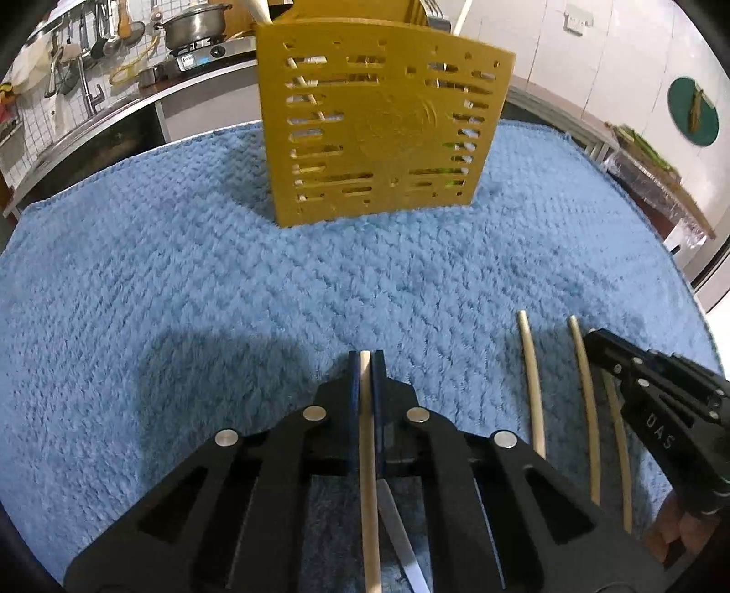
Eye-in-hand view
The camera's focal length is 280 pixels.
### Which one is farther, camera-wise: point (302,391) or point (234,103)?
point (234,103)

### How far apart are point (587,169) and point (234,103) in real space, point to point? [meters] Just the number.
1.075

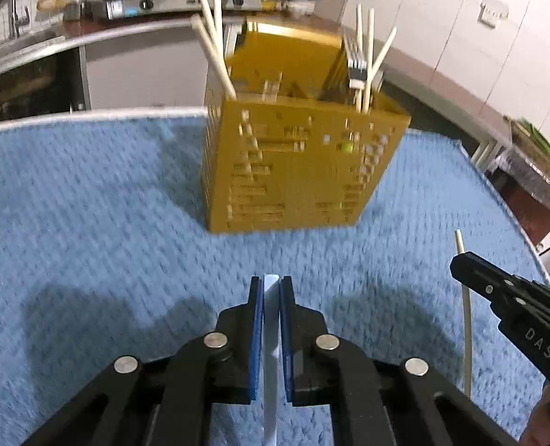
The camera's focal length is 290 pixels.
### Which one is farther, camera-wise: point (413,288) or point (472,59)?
point (472,59)

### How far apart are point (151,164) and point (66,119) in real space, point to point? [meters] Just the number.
0.176

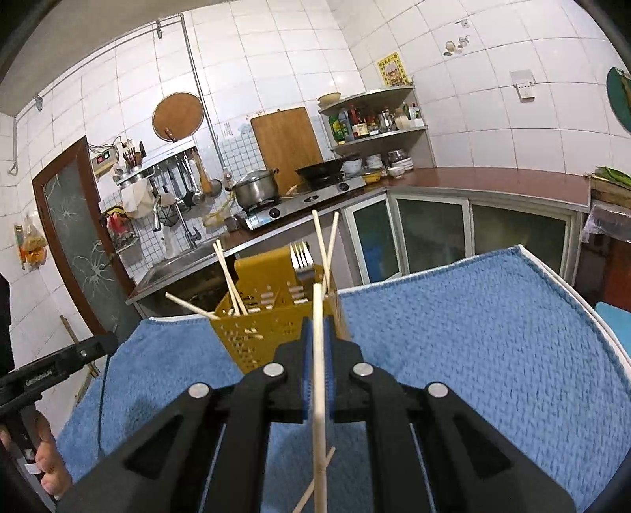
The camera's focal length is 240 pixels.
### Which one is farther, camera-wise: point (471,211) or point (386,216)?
point (386,216)

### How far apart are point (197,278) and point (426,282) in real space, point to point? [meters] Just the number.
1.048

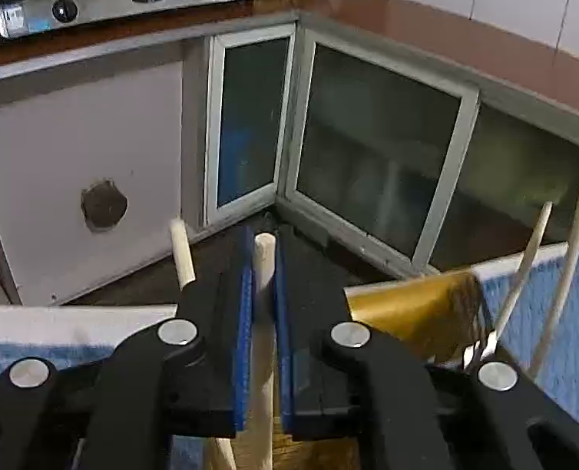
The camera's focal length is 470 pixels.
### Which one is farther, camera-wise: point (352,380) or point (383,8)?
point (383,8)

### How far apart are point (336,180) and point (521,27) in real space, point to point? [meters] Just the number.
0.798

